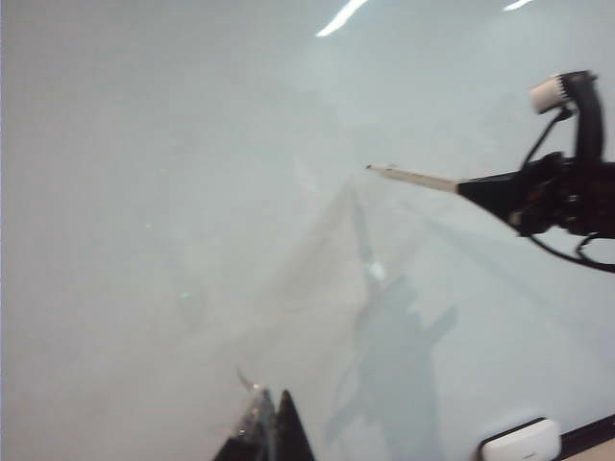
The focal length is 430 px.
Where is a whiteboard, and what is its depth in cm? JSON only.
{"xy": [145, 192], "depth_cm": 48.1}
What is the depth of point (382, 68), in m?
0.526
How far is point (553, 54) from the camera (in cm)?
58.5
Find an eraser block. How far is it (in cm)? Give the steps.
Position in the image: (520, 440)
Edges: (484, 439), (561, 439)
Apparent size = 561 - 484 = 77 px
Actual size ~ 12.4 cm
Depth = focal length * actual size / apparent size = 430 * 12.4 / 77 = 69.2 cm
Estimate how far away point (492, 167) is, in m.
0.589
